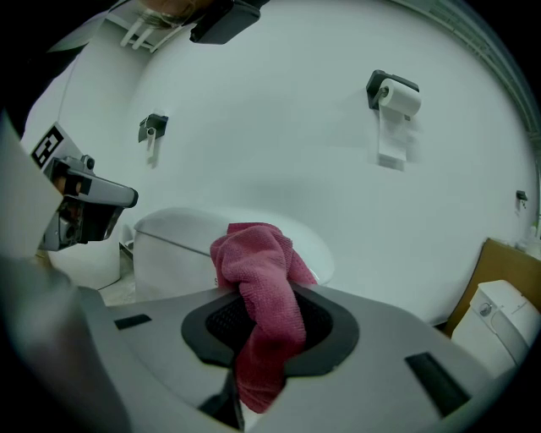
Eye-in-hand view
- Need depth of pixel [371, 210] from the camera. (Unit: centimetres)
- 33.2 centimetres
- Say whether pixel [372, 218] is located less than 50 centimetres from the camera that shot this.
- yep
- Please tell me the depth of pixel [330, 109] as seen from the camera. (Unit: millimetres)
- 314 millimetres
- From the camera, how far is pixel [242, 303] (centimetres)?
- 7.7 centimetres
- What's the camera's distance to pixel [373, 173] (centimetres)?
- 31.5 centimetres
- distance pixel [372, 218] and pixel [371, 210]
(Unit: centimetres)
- 2.7 centimetres
